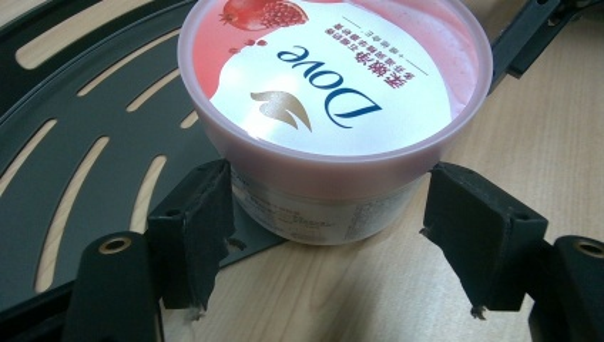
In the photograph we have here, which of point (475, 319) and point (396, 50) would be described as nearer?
point (396, 50)

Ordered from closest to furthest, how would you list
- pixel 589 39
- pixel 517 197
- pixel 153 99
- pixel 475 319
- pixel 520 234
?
pixel 520 234
pixel 475 319
pixel 517 197
pixel 153 99
pixel 589 39

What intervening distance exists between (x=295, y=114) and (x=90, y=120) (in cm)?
17.1

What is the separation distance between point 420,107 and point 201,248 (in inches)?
2.43

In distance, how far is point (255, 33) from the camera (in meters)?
0.086

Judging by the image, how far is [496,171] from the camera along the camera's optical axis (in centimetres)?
16.3

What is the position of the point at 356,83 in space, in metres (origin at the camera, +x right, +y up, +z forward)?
(0.014, 0.022, 0.078)

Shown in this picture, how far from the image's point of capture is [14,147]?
0.581 ft

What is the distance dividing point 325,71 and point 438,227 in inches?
2.10

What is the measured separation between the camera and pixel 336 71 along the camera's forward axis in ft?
0.262

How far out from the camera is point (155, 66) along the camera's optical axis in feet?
0.699

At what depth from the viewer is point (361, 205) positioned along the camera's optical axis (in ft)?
0.283

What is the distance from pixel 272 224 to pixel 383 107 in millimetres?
57

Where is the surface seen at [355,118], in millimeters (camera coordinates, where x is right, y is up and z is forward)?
(13, 12, 73)

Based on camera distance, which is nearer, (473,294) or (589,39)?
(473,294)

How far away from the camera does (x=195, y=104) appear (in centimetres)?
7.7

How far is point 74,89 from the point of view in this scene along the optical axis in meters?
0.202
